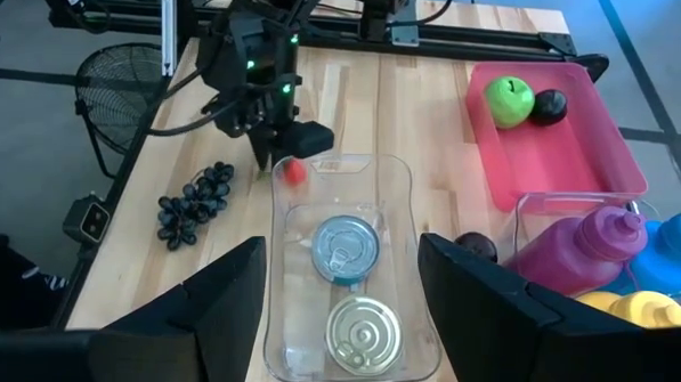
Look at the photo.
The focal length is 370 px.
If someone at the camera is told to take the leftmost of the two, which do they pick, the can at (364, 338) or the yellow bottle at (645, 308)?
the can
Asked which side of the can at (364, 338) the purple bottle at (572, 259) is on, which answer would be the truth, right or left?
right
Does the blue bottle at (655, 265) fall inside the right half of the frame?
yes
With x growing to the right, is centre_x minus the blue bottle at (655, 265)'s x greater than zero?
no
Would it be wrong to say the purple bottle at (572, 259) is in the left half of the picture?
yes
Turning the photo upside down by flipping it top to bottom, on which side would the yellow bottle at (645, 308) appear, left or right?
right
